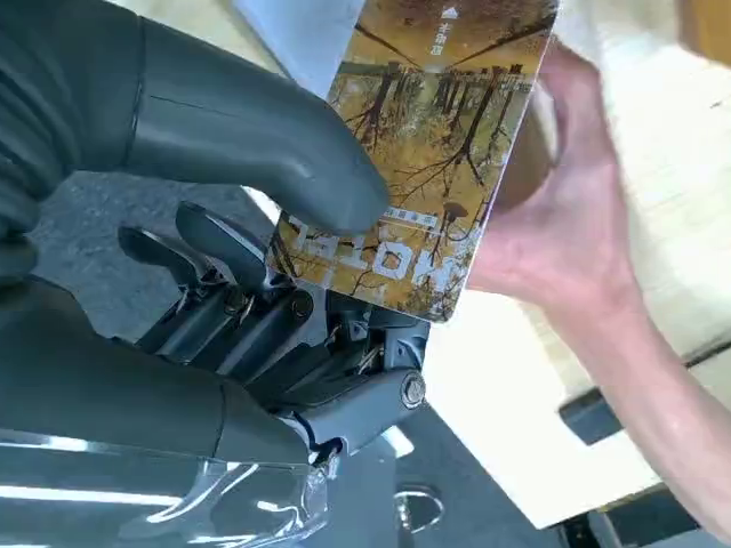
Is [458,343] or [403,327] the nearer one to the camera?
[403,327]

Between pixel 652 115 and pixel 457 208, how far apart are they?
0.653ft

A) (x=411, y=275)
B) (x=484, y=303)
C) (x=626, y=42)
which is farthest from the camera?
(x=484, y=303)

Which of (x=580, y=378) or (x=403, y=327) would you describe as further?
(x=580, y=378)

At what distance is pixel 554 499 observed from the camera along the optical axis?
49.4 cm

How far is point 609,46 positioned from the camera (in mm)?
231

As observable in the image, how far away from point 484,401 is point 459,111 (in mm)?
306

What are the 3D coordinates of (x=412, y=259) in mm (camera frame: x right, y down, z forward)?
(12, -4, 122)

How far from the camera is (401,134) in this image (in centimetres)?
12.5

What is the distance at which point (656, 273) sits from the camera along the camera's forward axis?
320mm

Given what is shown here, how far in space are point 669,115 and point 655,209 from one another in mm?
58

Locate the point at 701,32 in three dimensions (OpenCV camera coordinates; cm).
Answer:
(15.3, -11.0, 21.9)

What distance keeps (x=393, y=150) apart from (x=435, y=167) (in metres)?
0.012

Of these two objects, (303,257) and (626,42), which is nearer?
(303,257)

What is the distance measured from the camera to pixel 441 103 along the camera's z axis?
4.79 inches

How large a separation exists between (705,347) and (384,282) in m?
0.364

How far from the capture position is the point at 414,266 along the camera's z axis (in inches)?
4.80

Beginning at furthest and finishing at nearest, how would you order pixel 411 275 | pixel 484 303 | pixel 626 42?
pixel 484 303, pixel 626 42, pixel 411 275

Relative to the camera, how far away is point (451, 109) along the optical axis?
120 mm

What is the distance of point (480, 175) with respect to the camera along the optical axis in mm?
116

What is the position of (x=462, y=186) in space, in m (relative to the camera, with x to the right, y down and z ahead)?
(0.023, -0.021, 0.118)

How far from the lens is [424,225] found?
12.1 cm

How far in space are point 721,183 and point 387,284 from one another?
0.868 feet
